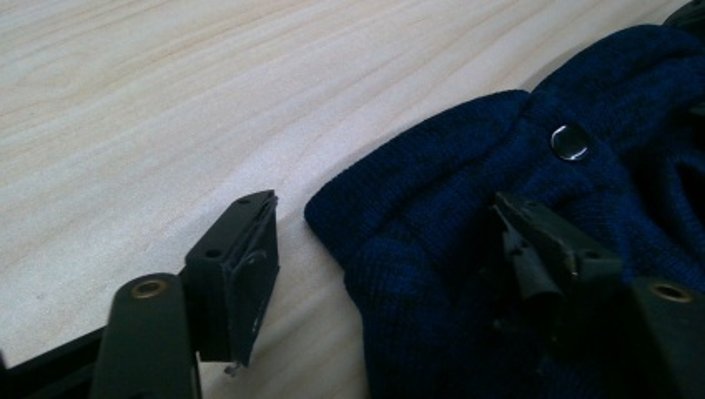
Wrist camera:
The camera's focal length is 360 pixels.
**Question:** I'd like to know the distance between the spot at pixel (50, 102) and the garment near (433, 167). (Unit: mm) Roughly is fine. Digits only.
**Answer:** 122

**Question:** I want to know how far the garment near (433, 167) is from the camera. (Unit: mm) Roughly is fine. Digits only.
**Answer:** 96

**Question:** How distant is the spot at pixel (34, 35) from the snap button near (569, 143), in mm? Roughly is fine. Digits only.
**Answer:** 176

